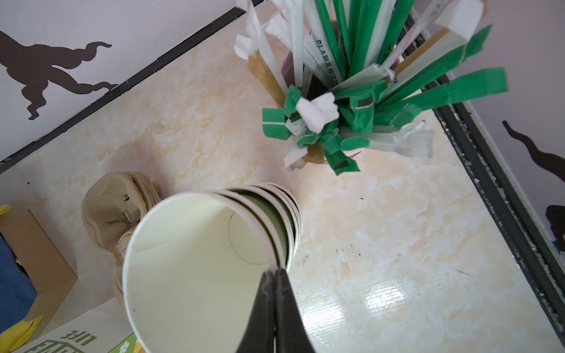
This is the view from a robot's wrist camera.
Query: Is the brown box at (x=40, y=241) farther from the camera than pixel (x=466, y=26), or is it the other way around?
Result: Farther: the brown box at (x=40, y=241)
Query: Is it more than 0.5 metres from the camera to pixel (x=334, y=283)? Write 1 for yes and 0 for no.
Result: 0
